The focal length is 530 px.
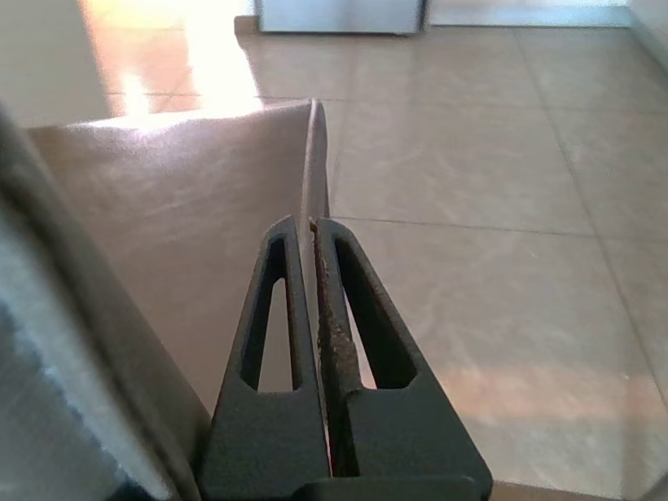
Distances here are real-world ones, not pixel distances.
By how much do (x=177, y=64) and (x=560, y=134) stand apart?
1.28 meters

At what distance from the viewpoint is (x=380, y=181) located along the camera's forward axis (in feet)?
4.47

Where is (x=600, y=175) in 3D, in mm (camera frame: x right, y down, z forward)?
(663, -187, 1403)

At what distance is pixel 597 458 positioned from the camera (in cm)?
85.3

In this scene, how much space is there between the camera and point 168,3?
7.561ft

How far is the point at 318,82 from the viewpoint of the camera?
5.756ft

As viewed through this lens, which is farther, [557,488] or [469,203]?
[469,203]

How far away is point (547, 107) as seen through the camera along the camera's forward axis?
1.65 meters

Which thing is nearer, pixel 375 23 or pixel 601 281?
pixel 601 281

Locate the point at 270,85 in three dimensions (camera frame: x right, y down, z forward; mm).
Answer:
(-213, -550, 1740)

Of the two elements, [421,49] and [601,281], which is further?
[421,49]

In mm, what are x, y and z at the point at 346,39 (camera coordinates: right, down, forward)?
(43, -799, 2013)

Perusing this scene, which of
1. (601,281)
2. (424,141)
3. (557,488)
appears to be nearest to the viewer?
(557,488)

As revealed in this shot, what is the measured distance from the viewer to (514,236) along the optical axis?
1.22 m

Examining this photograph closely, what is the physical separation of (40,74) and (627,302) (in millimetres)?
1152

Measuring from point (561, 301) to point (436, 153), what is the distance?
54.6 centimetres

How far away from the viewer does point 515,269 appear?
1.15m

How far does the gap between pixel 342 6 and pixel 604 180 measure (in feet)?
3.75

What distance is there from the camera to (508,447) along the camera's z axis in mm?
850

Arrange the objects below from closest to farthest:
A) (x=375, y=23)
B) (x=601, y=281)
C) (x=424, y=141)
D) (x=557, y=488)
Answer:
(x=557, y=488) < (x=601, y=281) < (x=424, y=141) < (x=375, y=23)

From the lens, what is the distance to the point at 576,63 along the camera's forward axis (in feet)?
6.11

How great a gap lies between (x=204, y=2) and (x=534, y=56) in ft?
4.59

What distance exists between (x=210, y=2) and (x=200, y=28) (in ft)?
1.05
